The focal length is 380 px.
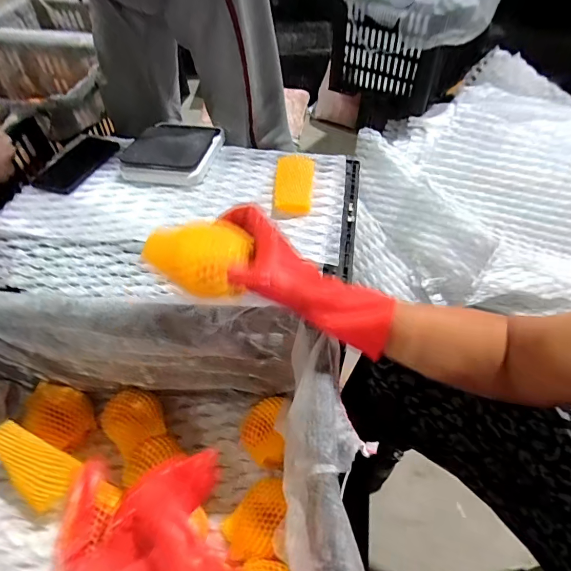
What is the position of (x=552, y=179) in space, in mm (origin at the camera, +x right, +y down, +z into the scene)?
(700, -278, 997)

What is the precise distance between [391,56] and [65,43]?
0.899 meters

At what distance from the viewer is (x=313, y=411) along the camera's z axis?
14.31 inches

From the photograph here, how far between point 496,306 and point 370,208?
43.2 centimetres

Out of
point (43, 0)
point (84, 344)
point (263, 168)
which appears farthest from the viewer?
point (43, 0)

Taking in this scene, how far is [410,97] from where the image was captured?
1243 mm

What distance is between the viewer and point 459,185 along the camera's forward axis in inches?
40.55

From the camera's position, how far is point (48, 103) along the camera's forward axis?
0.779 metres

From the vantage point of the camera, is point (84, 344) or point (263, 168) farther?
point (263, 168)

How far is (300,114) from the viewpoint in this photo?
1.144 metres

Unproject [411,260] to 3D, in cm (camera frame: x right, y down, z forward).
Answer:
(34.2, -6.9, 102.7)

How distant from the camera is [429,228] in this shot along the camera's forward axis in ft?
3.286

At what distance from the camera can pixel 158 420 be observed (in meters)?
0.566

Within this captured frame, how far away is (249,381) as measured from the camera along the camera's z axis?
0.547 meters

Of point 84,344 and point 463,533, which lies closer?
point 84,344

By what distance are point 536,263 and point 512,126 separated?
0.368 metres

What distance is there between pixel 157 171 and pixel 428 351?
53.5 centimetres

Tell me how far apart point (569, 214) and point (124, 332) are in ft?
3.705

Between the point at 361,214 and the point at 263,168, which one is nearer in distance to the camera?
the point at 263,168

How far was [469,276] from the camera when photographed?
954 mm

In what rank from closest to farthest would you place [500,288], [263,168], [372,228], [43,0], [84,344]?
[84,344], [263,168], [500,288], [372,228], [43,0]

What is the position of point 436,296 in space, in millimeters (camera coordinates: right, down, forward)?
(389, 28, 975)

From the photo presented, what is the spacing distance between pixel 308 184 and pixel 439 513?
2.242 feet
